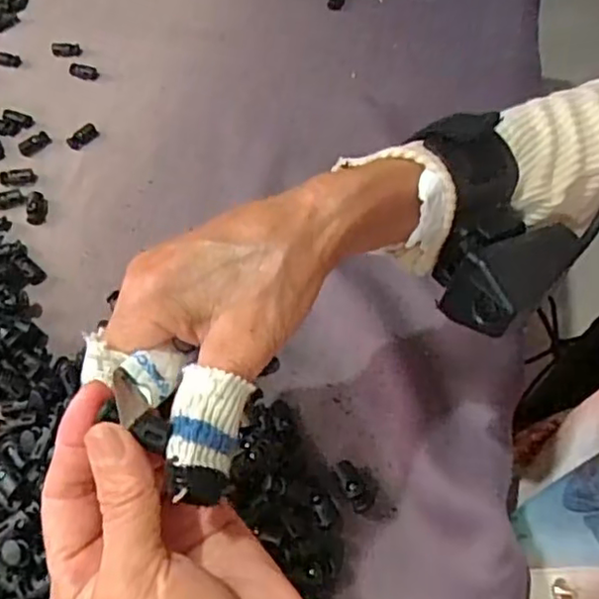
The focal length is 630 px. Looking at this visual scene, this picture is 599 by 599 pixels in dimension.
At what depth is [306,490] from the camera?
374mm

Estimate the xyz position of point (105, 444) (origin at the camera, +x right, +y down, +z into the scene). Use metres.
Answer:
(-0.066, 0.048, 0.214)

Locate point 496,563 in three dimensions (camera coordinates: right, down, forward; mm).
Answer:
(98, 132, 358)

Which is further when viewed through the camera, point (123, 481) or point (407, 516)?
point (407, 516)

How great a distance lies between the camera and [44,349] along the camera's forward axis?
1.361 feet

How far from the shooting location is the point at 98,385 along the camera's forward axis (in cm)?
22.6

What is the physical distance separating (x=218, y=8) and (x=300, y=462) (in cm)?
49.1

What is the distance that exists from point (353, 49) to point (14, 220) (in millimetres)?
363

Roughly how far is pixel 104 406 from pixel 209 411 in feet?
0.120

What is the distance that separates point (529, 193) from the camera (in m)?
0.295

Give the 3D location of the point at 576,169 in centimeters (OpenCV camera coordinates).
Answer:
(12.5, -6.1, 29.8)

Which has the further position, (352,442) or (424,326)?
(424,326)

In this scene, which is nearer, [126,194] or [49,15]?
[126,194]

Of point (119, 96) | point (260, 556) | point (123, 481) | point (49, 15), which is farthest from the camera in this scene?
point (49, 15)

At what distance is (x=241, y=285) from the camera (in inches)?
8.96

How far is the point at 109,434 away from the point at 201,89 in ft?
1.438

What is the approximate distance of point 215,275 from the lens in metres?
0.229

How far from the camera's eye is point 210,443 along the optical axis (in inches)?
8.60

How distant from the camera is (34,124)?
20.83 inches

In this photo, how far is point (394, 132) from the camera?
55.7cm

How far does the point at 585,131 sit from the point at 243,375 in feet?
0.658

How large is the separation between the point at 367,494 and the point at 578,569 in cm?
10.6

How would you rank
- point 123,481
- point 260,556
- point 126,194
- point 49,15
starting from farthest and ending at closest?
1. point 49,15
2. point 126,194
3. point 260,556
4. point 123,481
